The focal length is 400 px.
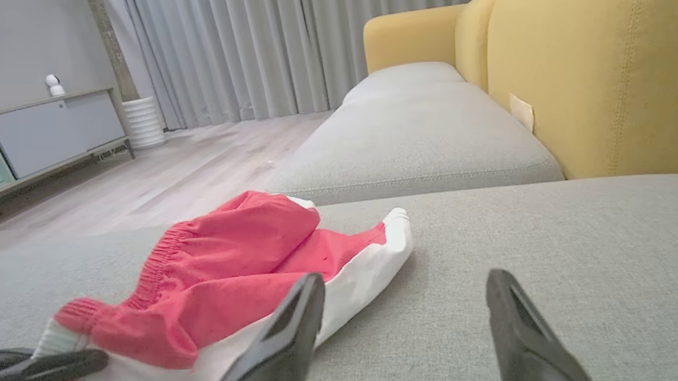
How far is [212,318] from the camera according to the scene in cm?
24.1

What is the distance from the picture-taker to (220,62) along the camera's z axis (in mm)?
4061

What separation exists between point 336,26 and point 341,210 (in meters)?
3.611

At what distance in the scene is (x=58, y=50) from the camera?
3240 mm

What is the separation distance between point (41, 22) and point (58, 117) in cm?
93.4

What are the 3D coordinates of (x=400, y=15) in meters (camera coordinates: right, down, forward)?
(0.433, -1.189, 2.898)

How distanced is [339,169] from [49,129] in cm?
245.9

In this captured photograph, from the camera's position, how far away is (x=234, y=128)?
384.3 centimetres

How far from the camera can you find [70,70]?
332.4 cm

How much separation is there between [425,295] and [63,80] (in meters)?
3.688

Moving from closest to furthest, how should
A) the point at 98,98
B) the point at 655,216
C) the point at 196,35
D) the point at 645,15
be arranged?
the point at 655,216, the point at 645,15, the point at 98,98, the point at 196,35

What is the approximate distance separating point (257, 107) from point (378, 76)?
1969 millimetres

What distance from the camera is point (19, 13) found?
9.770 feet

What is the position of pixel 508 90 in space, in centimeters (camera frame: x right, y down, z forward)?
(50.3, -29.8, 118.6)

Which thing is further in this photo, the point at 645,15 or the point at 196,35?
the point at 196,35

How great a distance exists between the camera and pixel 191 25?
3992mm

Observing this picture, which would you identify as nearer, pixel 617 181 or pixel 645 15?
pixel 617 181

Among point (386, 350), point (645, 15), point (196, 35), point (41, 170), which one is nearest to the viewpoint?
point (386, 350)

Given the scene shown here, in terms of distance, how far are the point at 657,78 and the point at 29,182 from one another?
3293 mm

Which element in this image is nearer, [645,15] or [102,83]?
[645,15]

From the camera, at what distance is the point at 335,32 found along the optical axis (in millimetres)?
3804

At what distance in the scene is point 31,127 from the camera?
8.036 ft

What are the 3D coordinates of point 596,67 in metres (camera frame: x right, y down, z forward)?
(0.385, -0.188, 0.580)
